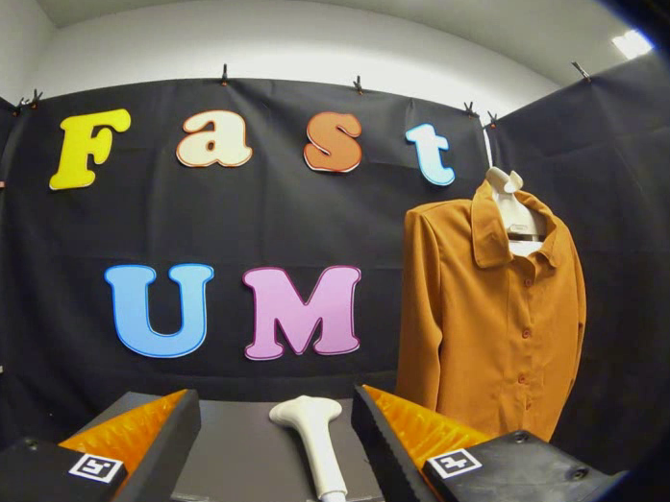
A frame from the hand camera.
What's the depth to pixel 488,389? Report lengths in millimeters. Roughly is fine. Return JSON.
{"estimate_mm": 434}
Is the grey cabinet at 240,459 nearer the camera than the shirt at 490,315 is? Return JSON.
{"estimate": true}
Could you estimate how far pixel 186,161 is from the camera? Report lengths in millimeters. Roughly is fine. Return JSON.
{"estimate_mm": 847}
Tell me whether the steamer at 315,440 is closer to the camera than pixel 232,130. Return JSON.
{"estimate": true}
